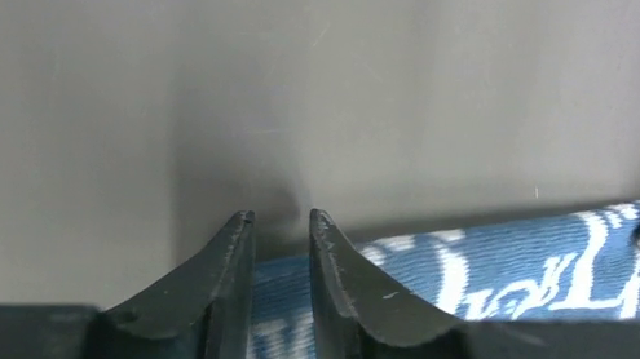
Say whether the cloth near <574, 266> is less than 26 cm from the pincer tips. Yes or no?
Yes
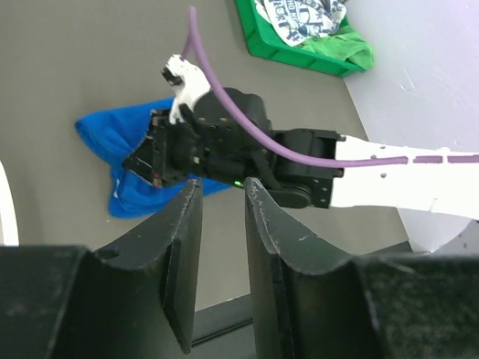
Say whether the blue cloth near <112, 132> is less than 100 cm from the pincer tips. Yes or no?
Yes
